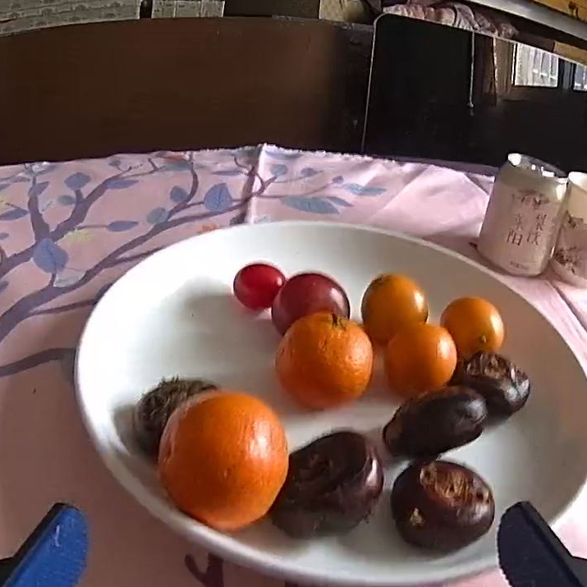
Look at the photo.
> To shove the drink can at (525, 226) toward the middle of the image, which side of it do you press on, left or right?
Right
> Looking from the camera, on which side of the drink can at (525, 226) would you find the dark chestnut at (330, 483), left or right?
Left
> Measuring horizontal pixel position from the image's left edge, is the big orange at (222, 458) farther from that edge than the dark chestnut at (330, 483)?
No
